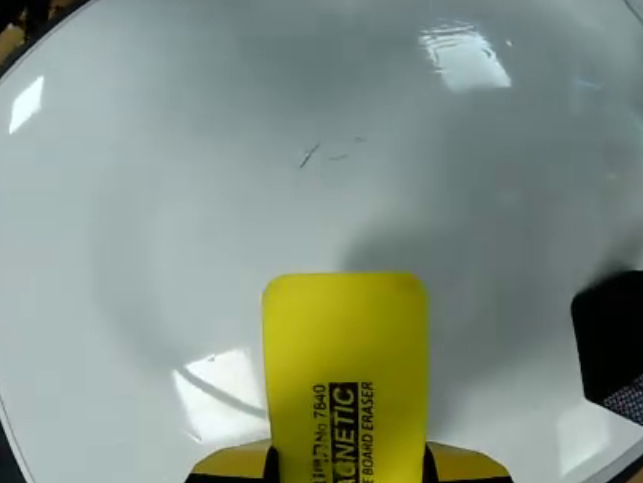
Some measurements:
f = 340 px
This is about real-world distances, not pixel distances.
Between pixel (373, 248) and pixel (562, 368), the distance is 0.135 m.
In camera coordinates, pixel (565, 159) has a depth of 0.172 m.
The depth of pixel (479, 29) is 0.192 m.
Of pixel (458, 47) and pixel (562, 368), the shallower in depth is pixel (562, 368).
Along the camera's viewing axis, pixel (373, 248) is 0.171 m out.
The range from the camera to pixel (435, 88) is 0.184 m.
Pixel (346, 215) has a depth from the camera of 0.175 m.
